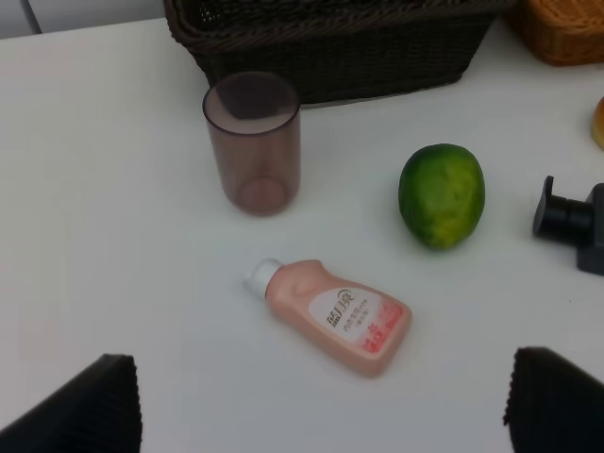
> Seen from the camera, does reaching the mauve cup from its right put the hand between the pink soap bottle seen at (x=351, y=320) and the mauve cup?
yes
> When passing the green fruit seen at (x=441, y=186) over to the mauve cup, does the object travel rightward in the photo?
no
> Cropping away the lower part of the picture bit by bit, which of the green fruit seen at (x=441, y=186) or the mauve cup is the last to remain?
the mauve cup
> Reading the photo row by row from the bottom, which of the mauve cup or the green fruit seen at (x=441, y=186) would you reach first?
the green fruit
> If only the gripper can be moved, which way, right or left, should it go in the camera image to line up with the green fruit seen at (x=441, y=186)?
right
